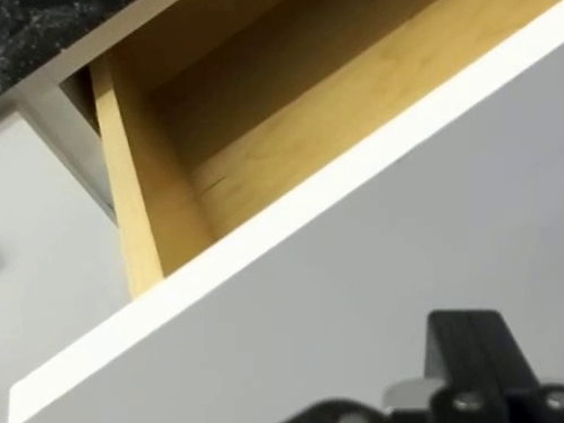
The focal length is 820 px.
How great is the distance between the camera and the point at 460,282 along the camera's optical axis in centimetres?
21.2

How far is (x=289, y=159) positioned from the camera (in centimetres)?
46.2

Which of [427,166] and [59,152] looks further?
[59,152]

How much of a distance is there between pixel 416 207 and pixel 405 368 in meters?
0.047

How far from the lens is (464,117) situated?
196 mm

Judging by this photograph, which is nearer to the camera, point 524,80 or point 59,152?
point 524,80

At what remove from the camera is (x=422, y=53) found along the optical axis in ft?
1.569

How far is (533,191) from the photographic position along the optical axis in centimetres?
20.8

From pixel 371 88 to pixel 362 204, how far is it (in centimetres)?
29.2

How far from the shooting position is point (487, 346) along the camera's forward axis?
0.146 m

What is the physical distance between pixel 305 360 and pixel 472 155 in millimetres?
66

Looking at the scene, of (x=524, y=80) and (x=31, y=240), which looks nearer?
(x=524, y=80)

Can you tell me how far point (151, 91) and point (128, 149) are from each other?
1.034 feet

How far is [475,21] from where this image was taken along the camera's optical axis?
0.471 meters

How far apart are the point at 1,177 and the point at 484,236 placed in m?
0.317

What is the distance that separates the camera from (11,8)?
1.369ft

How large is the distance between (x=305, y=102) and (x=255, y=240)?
318mm

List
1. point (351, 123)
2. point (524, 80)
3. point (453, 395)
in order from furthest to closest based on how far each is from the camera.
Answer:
point (351, 123) → point (524, 80) → point (453, 395)

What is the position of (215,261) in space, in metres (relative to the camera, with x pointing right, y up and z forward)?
(-0.016, -0.013, 0.203)

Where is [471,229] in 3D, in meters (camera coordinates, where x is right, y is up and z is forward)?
(0.048, -0.005, 0.207)

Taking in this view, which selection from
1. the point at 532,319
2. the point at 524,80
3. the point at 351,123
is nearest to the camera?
the point at 524,80

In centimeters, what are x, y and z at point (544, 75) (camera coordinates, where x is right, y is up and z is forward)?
(6.3, 3.2, 19.7)

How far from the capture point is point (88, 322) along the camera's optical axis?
499mm
